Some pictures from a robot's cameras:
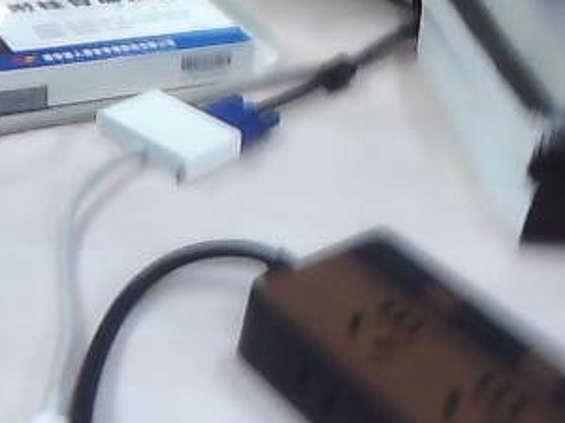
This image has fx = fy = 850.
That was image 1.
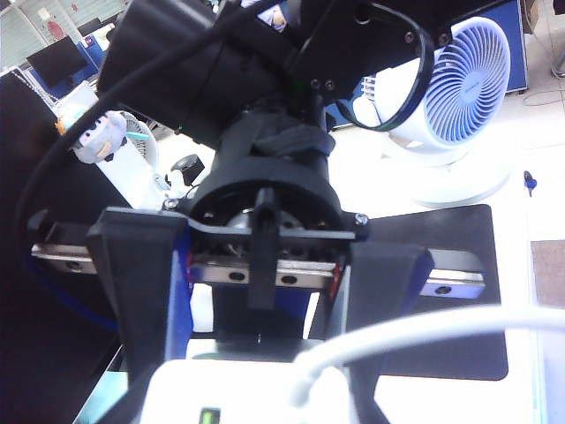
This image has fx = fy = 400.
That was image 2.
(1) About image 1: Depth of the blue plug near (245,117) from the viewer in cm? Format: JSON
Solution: {"answer_cm": 43.5}
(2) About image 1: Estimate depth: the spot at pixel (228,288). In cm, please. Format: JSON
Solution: {"answer_cm": 34.2}
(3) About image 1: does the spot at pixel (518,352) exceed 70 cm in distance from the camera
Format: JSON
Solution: {"answer": false}
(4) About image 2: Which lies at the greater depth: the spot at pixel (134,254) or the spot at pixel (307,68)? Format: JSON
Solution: {"answer": "spot at pixel (307,68)"}
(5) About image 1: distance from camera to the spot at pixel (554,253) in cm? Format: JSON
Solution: {"answer_cm": 39.4}
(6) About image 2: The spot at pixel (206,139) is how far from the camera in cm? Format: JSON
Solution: {"answer_cm": 20.0}
